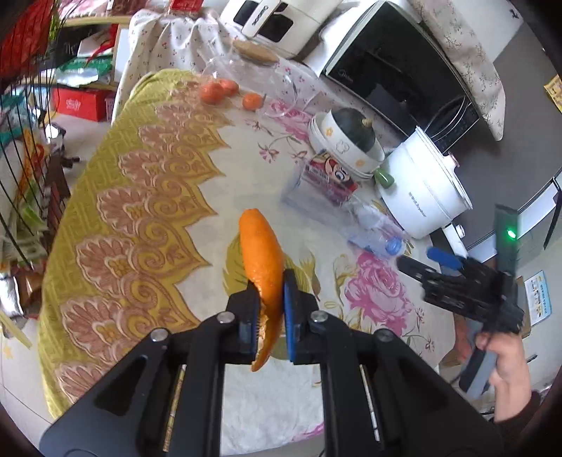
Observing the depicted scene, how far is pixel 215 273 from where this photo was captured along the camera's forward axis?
19.9cm

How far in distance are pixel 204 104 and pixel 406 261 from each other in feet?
1.26

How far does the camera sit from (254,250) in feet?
0.38

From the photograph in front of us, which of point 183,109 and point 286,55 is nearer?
point 183,109

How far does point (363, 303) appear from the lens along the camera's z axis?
269 millimetres

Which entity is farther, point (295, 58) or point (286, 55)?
point (295, 58)

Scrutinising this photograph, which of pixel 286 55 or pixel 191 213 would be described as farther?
pixel 286 55

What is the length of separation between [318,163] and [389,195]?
0.21 m

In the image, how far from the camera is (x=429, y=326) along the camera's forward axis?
1.039ft

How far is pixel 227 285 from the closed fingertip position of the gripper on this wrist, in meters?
0.09

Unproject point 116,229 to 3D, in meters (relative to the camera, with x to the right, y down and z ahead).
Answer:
(-0.149, 0.007, 0.168)

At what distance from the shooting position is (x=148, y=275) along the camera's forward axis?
0.543 ft

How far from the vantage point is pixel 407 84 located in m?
0.36

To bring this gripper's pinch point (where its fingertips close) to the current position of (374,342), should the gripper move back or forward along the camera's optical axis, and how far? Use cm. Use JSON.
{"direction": "back", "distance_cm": 6.9}

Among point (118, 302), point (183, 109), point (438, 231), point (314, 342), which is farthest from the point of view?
point (438, 231)

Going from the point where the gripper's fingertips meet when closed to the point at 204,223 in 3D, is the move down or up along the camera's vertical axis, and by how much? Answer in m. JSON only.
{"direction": "up", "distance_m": 0.032}

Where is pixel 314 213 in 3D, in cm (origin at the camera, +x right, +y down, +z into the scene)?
(6.1, -1.0, 30.5)

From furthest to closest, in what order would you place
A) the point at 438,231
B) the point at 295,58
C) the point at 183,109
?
the point at 438,231 > the point at 295,58 > the point at 183,109

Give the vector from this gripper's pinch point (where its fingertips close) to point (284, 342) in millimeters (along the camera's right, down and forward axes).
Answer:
(14, 87, 63)

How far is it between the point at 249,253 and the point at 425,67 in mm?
555

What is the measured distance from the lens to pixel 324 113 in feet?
1.35

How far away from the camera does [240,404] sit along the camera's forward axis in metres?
0.14

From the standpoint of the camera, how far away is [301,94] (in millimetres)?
446

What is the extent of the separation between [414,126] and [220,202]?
551mm

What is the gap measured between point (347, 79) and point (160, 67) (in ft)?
1.42

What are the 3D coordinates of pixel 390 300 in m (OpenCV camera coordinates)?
(0.195, 0.129, 0.299)

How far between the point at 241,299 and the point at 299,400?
16.9 cm
